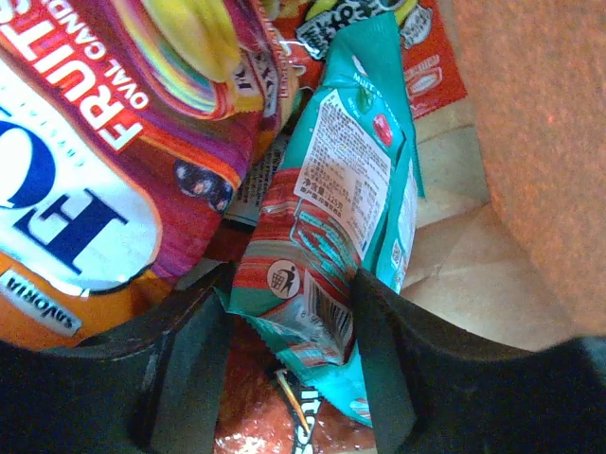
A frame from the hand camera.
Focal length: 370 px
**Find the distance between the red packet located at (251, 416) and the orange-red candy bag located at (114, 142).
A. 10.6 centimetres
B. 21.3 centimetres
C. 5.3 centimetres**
A

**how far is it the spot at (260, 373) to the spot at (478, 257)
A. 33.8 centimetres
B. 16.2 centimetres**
B

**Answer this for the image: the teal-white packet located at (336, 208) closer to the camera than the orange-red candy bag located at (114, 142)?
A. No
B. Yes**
A

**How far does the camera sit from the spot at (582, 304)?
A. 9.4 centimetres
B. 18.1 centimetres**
B

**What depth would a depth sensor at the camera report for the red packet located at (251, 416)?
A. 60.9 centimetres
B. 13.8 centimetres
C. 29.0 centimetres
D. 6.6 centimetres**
B

